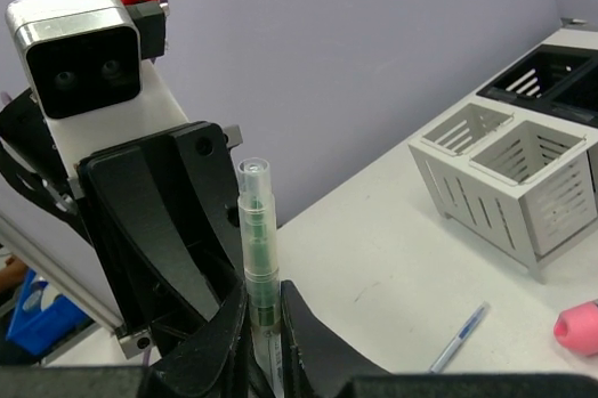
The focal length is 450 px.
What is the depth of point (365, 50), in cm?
77.7
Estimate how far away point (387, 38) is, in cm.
77.8
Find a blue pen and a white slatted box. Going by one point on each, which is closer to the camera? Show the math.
Blue pen: pixel (473, 321), depth ≈ 49.0 cm
White slatted box: pixel (501, 177), depth ≈ 43.7 cm
Compare the depths: 43.7 < 49.0
Answer: white slatted box
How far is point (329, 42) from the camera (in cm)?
75.5
